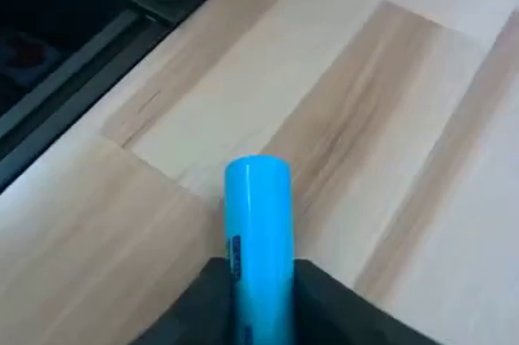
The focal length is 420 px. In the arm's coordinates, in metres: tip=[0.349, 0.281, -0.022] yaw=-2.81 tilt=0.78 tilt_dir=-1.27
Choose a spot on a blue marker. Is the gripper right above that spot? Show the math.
Blue marker: at (257, 247)
Where the gripper would land: (264, 273)
Offset right in the image ≈ -0.004 m
Offset up in the image ≈ 0.001 m
Image right, in the arm's axes = (cos(yaw), sin(yaw)) = (cos(-2.81), sin(-2.81)) = (-0.946, -0.326)
Image up, in the arm's axes = (-sin(yaw), cos(yaw)) = (0.326, -0.946)
Move = offset right × image right + offset up × image up = -0.004 × (-0.946, -0.326) + 0.001 × (0.326, -0.946) = (0.004, 0.000) m
Goal = tip + move = (0.349, 0.281) + (0.004, 0.000) = (0.353, 0.281) m
Length of the move = √(0.004² + 0.000²) = 0.004 m
Lined up (within 0.02 m)? 0.004 < 0.02, so yes
